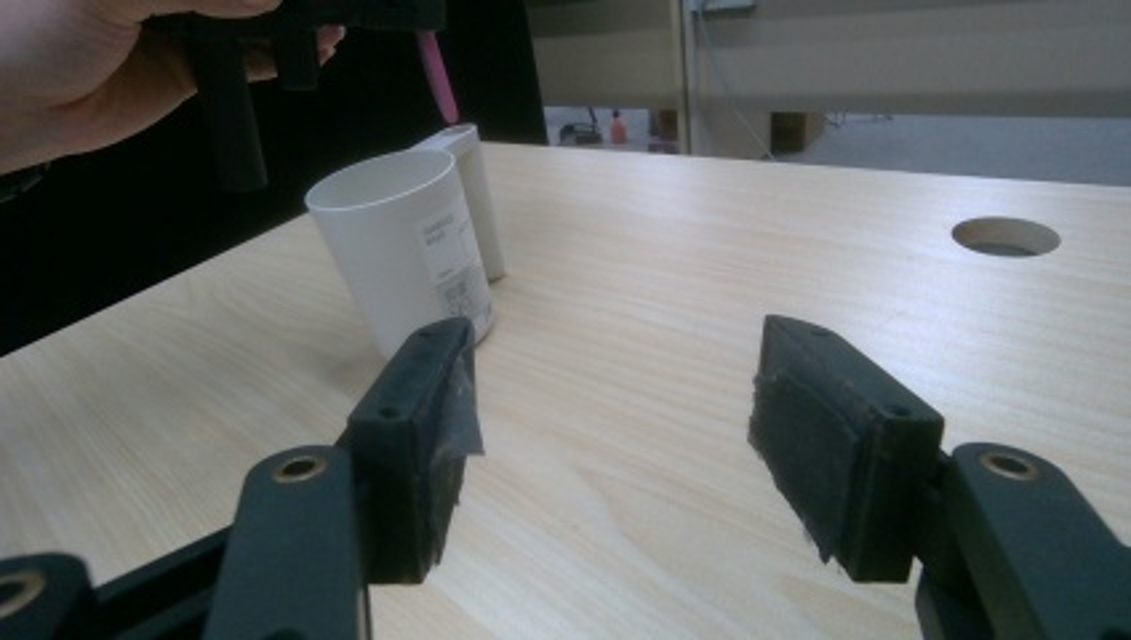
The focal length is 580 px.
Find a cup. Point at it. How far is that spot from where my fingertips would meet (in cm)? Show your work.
Where the fingertips would meet: at (610, 353), depth ≈ 11.2 cm
Cup: at (388, 206), depth ≈ 26.0 cm
Ahead = object depth − fingertip depth = 26.0 − 11.2 = 14.8 cm
Right of the fingertips ≈ -8.8 cm
Down from the fingertips ≈ -5.7 cm
Distance = √(ahead² + right² + down²) = √(14.8² + (-8.8)² + (-5.7)²) = 18.1 cm
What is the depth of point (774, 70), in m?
1.580
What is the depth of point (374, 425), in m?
0.069
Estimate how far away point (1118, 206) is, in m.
0.328
